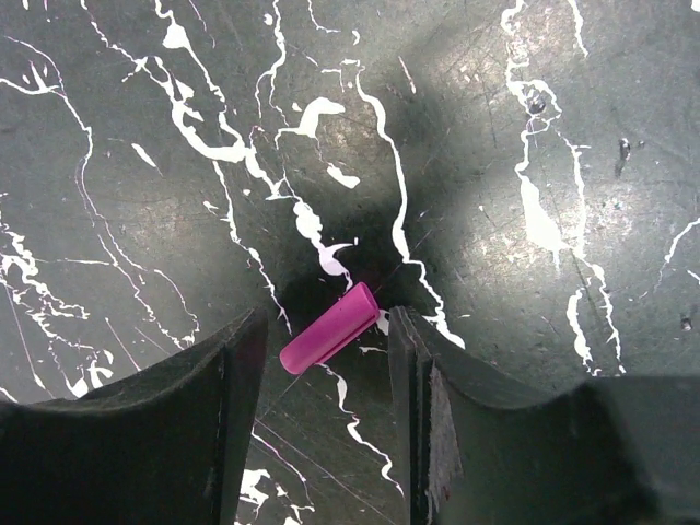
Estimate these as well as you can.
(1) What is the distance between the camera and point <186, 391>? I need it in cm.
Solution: 7 centimeters, roughly.
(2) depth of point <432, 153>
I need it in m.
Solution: 0.13 meters or so.
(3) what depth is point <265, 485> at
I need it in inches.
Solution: It's about 7 inches away.
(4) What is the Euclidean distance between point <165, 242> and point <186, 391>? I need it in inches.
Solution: About 4 inches, straight-line.
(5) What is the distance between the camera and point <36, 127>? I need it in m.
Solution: Around 0.15 meters.
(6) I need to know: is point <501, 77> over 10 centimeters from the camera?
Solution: Yes
